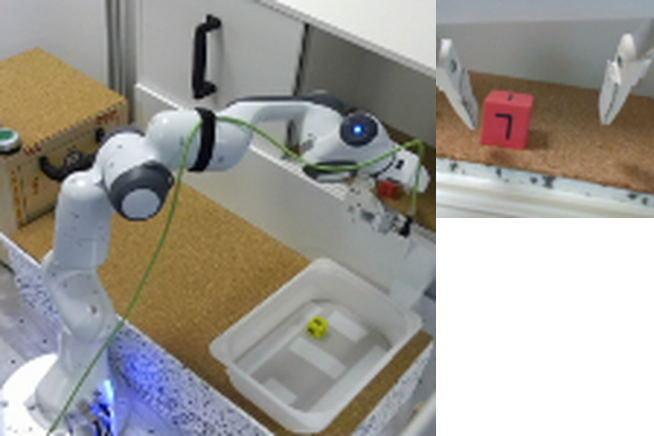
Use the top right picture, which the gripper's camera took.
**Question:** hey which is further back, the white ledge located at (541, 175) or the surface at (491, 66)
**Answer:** The surface at (491, 66) is further away.

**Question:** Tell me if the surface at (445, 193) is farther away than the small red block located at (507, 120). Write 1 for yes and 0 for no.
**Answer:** 0

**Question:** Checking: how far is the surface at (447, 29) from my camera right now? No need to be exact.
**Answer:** About 0.40 m.

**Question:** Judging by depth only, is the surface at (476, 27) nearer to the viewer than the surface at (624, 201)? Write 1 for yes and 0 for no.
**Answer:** 0

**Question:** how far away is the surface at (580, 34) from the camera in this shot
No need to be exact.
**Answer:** I'd say 0.40 m.

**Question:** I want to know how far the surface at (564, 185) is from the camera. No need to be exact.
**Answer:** Looks like 0.17 m.

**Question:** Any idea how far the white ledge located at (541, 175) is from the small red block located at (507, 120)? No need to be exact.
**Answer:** Somewhere around 0.04 m.

